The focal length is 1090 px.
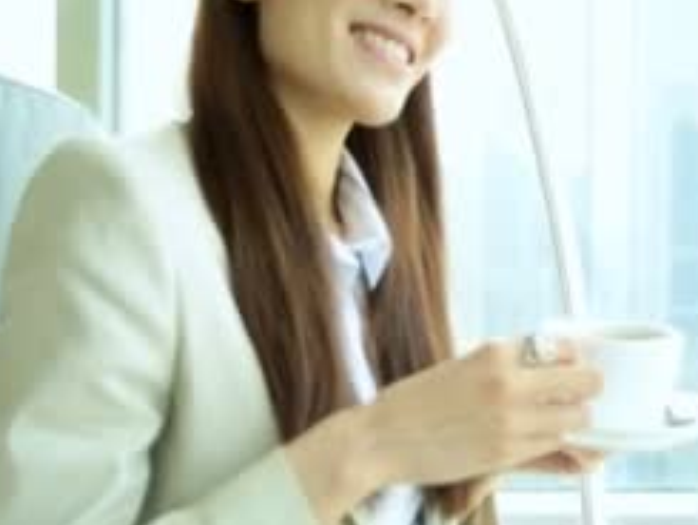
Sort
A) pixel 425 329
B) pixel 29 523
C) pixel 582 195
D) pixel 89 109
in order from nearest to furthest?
pixel 29 523 < pixel 425 329 < pixel 89 109 < pixel 582 195

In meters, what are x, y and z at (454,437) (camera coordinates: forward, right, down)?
(0.62, 0.06, 0.10)

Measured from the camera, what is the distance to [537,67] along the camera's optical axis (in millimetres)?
1134

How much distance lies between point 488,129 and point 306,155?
2.05 ft

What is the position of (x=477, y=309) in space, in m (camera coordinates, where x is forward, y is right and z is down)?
(1.48, 0.18, 0.06)

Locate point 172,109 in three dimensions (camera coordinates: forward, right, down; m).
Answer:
(0.99, -0.15, -0.13)

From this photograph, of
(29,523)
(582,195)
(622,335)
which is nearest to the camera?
(29,523)

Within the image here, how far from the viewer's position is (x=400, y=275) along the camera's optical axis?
0.88 meters

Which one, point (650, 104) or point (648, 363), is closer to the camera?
point (648, 363)

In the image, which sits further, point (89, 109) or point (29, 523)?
point (89, 109)

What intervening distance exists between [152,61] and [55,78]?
0.49 ft

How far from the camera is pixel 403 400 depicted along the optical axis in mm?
628

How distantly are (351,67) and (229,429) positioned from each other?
285mm

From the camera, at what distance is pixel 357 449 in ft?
2.02

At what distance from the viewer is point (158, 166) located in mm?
702

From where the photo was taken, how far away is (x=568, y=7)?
180 cm

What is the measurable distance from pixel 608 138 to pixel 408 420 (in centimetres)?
130

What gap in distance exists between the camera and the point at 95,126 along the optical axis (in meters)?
1.01

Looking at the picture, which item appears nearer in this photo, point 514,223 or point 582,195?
point 514,223

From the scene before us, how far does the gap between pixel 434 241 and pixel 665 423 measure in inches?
13.0

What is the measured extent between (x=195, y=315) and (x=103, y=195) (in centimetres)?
9

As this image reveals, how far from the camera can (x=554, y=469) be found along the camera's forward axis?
804 millimetres

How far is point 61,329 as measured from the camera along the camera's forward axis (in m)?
0.61
